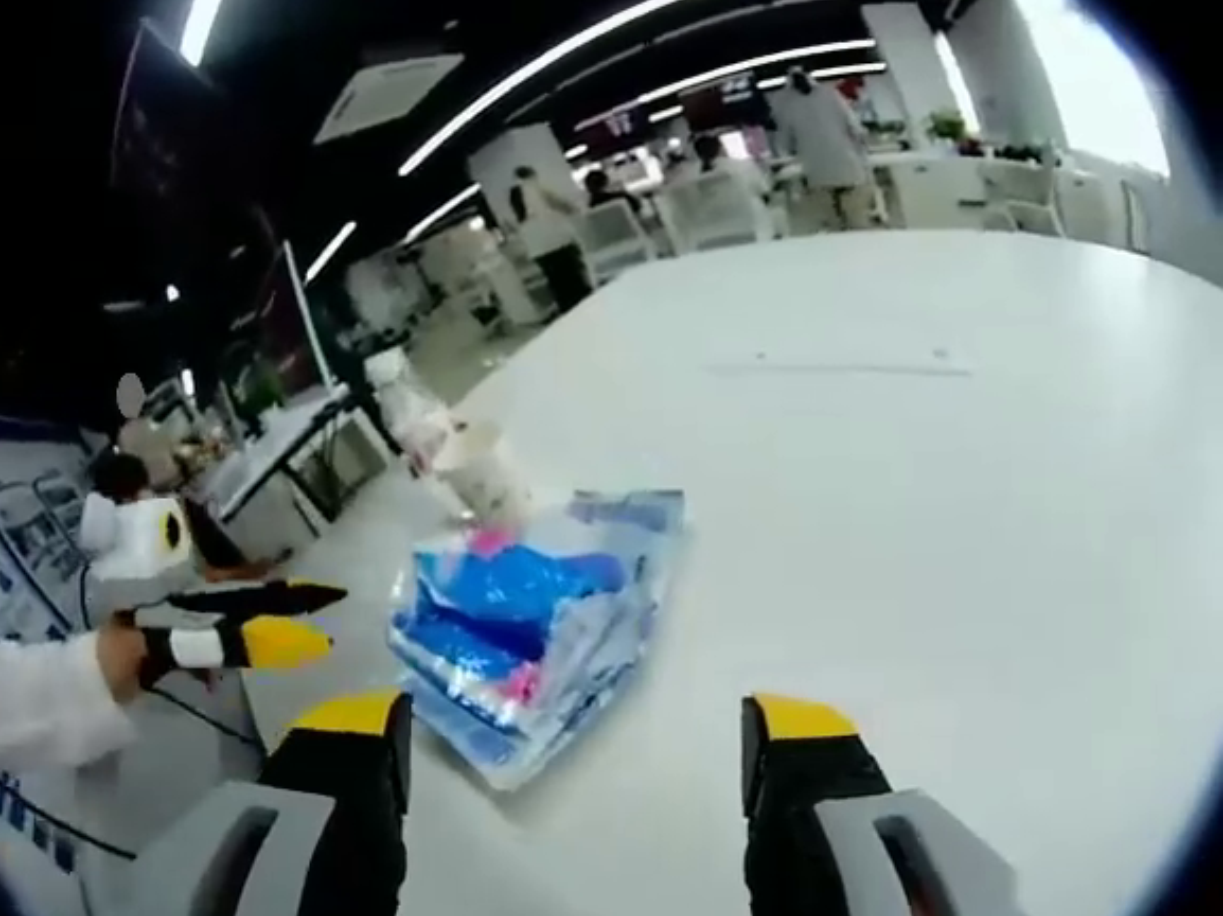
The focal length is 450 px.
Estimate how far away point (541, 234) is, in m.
2.941
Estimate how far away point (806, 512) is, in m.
0.264
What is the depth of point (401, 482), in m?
0.604
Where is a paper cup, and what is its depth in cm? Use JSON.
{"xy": [471, 463], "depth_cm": 34.2}
